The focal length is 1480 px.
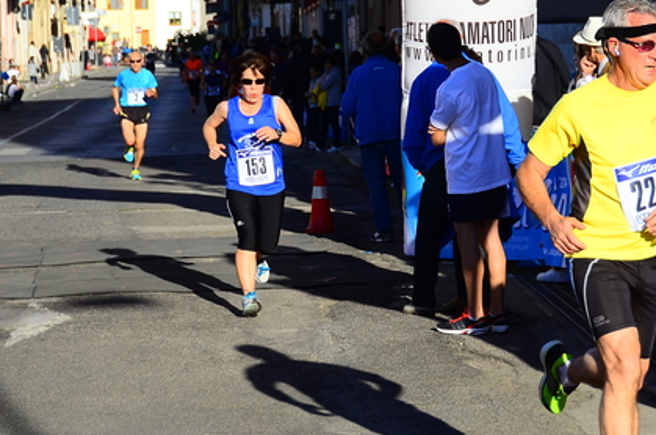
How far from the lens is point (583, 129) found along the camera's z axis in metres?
5.27

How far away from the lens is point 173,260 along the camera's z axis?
12.3 m

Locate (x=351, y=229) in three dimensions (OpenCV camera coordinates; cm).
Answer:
(23, 11, 1432)

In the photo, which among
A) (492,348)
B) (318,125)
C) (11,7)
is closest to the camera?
(492,348)

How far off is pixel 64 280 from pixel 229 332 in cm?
243

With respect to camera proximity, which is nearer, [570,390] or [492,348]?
[570,390]

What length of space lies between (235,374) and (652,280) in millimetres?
3338

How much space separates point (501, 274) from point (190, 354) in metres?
1.95

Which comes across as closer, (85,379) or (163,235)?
(85,379)

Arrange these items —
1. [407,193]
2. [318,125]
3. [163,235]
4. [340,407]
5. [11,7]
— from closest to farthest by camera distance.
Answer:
1. [340,407]
2. [407,193]
3. [163,235]
4. [318,125]
5. [11,7]

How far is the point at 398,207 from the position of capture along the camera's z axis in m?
16.3

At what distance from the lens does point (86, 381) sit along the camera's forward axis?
8.05 meters

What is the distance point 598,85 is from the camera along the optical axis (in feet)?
17.6

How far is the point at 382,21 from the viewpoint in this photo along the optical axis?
3807 centimetres

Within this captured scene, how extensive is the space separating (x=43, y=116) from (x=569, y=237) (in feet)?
122

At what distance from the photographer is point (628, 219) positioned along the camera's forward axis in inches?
208

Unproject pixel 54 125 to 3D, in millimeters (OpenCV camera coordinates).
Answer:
(-6551, -2201, 35932)

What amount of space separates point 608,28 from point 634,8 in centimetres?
12

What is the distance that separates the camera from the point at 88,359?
8612 millimetres

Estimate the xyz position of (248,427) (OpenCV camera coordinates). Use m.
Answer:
(-0.37, 0.97, 6.94)

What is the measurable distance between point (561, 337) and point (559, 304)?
99cm

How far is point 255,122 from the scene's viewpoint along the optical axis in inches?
397
